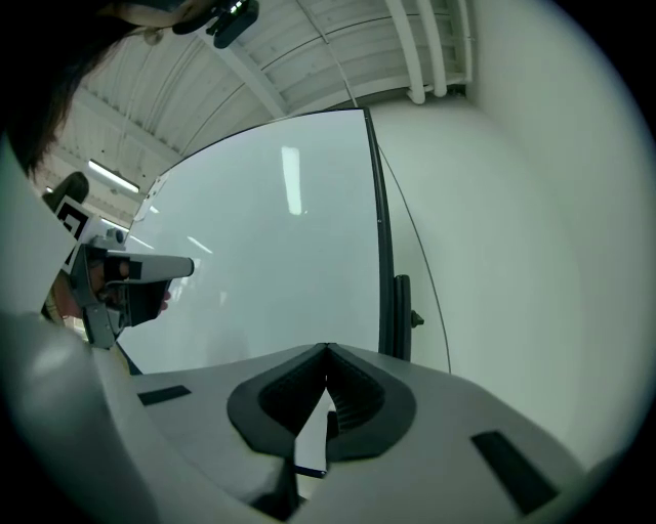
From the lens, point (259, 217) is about 0.298 m away.
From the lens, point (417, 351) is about 0.377 m away.
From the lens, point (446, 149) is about 0.584 m away.
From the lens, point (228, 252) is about 0.291 m away.
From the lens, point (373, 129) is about 0.321 m away.
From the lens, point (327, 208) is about 0.265 m away.
